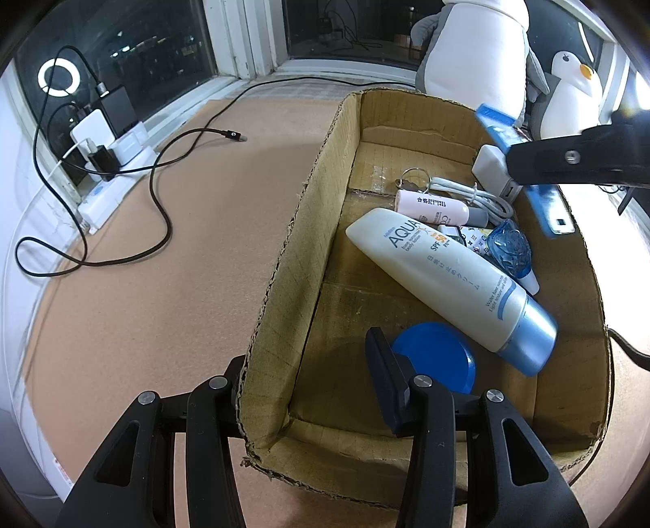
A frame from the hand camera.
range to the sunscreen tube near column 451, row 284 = 11.5 centimeters
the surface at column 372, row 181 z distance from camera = 18.7 centimeters
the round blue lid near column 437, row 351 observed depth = 10.6 centimeters
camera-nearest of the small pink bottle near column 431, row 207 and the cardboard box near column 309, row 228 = The cardboard box
